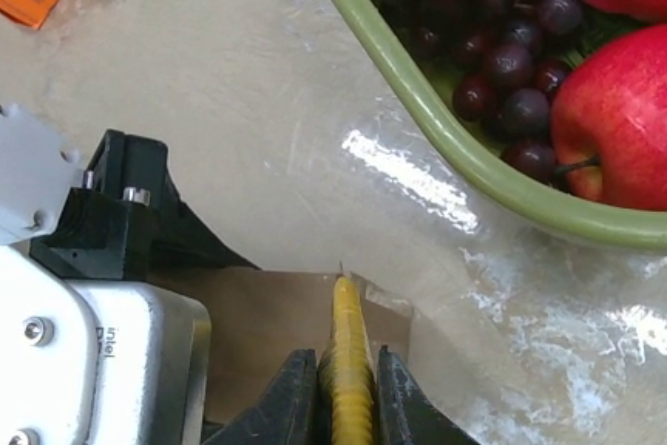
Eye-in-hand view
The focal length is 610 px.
Q1. left/right distance from the fingertips to the box @ (261, 317)
Answer in millimetres. A rough figure will do.
A1. 34mm left.

Q2. remaining TCP advance to the box @ (261, 317)? Answer in millimetres. A rough figure will do.
A2. Around 60mm forward.

Q3. Determine how far the end effector tips are from the flat yellow cutter @ (352, 360). Answer in millimetres. A rough figure will do.
A3. I estimate 13mm.

